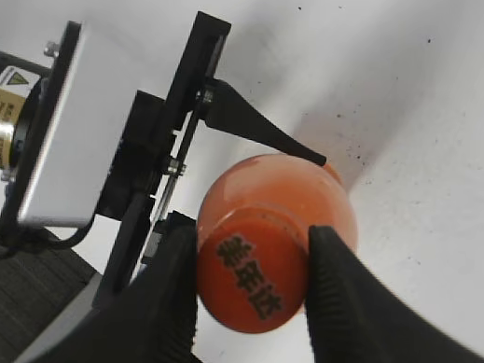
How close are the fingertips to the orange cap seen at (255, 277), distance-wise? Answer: approx 0.8 centimetres
